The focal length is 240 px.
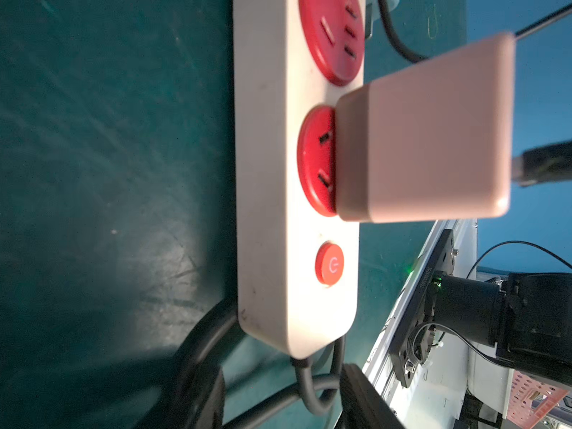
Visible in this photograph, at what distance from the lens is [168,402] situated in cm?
8.4

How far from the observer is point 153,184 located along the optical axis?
0.253ft

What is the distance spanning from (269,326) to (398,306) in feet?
0.655

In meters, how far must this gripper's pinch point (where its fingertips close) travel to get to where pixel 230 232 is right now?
0.054

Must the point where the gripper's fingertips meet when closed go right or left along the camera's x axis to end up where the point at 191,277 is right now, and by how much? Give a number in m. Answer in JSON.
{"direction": "left", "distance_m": 0.034}

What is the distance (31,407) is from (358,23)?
147 millimetres

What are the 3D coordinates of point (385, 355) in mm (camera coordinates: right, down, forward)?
(94, 126, 222)

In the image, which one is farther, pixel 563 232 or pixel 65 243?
pixel 563 232

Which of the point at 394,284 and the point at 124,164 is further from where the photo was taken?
the point at 394,284

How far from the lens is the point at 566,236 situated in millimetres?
417

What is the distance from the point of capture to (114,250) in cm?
7.1

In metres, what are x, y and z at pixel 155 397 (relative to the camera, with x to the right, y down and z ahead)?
(-0.046, 0.061, 0.081)

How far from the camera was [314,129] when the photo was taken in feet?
0.251

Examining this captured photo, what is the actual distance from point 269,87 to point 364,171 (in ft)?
0.125

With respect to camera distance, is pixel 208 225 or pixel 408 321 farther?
pixel 408 321

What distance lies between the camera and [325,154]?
0.262ft

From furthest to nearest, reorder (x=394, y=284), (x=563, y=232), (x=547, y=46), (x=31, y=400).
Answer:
1. (x=563, y=232)
2. (x=547, y=46)
3. (x=394, y=284)
4. (x=31, y=400)

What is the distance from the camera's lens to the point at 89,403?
0.224ft

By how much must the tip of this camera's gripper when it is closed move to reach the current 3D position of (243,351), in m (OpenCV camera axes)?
(-0.019, 0.003, 0.015)

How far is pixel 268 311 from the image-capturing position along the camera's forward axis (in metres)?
0.083

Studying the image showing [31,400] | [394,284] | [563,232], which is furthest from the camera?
[563,232]

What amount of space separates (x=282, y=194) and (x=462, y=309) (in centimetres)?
27.8

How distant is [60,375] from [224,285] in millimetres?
53

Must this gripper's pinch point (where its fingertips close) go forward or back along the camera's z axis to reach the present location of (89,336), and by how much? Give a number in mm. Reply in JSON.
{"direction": "back", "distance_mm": 25}

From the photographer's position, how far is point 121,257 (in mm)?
72

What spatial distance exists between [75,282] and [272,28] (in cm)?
8.9

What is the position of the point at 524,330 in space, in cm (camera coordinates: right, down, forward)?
(21.3, 9.7, 21.1)
